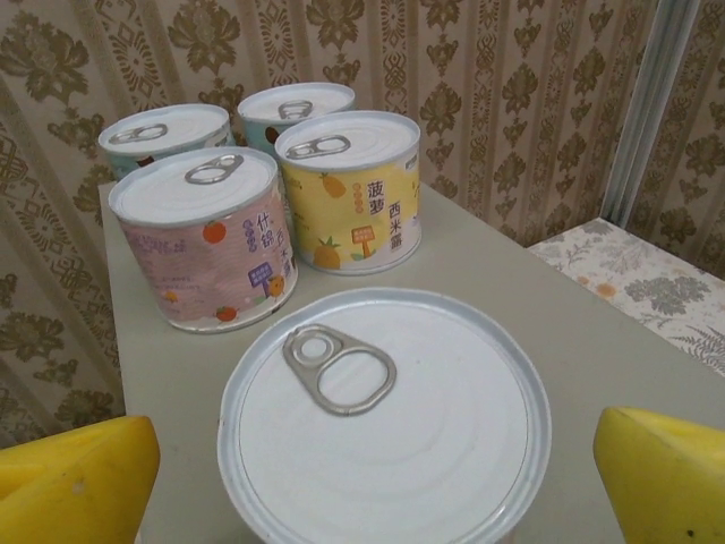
Is 'go left' good advice for getting the gripper to the pink-labelled white-lidded tin can at <199, 214>, judging by the camera view?
yes
Which side of the pink-labelled white-lidded tin can at <199, 214> would you tap to send it toward the middle of the picture, left or right?
left
